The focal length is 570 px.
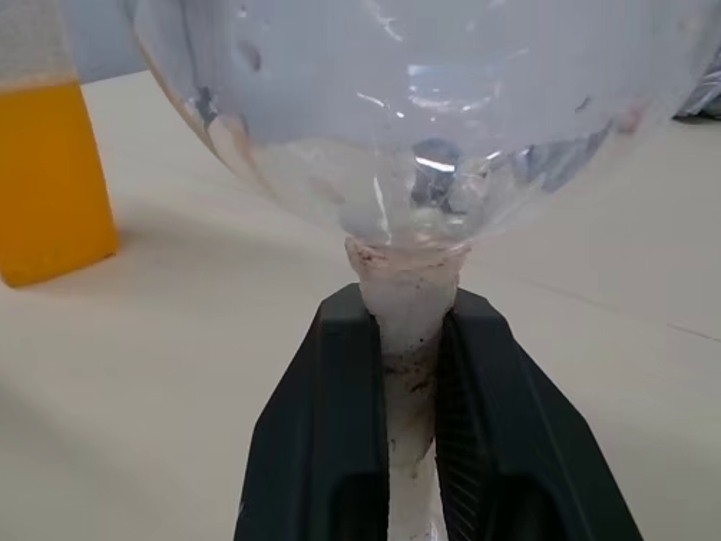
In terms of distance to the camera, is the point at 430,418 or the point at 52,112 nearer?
the point at 430,418

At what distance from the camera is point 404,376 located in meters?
0.080

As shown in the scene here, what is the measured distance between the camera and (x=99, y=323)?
220mm

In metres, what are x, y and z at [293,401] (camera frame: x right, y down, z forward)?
(-0.008, 0.016, 0.068)

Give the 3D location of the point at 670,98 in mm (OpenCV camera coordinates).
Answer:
(42, -23, 77)

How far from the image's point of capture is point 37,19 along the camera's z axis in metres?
0.226

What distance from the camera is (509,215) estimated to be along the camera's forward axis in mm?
71

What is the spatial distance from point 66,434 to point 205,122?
0.442 feet

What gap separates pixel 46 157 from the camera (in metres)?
0.241

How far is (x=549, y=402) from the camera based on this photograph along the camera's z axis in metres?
0.068

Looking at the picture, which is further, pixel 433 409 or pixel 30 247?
pixel 30 247

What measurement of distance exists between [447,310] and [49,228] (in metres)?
0.232

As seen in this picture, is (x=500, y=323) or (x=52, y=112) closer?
(x=500, y=323)

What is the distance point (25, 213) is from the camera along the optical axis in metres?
0.243

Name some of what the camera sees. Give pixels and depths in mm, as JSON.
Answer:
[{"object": "orange drink", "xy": [25, 162], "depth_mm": 236}]

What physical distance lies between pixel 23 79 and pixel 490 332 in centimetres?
23.4

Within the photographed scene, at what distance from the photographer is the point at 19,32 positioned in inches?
8.66

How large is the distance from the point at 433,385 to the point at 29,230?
0.232 m
